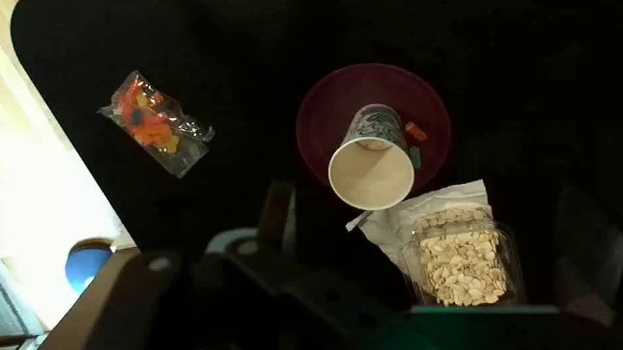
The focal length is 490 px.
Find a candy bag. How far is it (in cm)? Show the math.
Pixel: (151, 121)
Edges: (117, 88), (200, 158)
Size in the image = √((200 - 117)² + (158 - 88)²) = 109 px
Real size ≈ 13.4 cm
Distance = focal length × real size / size in the image = 490 × 13.4 / 109 = 60.2 cm
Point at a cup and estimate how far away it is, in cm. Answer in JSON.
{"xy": [374, 161], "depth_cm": 59.1}
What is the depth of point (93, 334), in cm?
8.7
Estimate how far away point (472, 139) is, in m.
0.59
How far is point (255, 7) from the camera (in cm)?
55.0
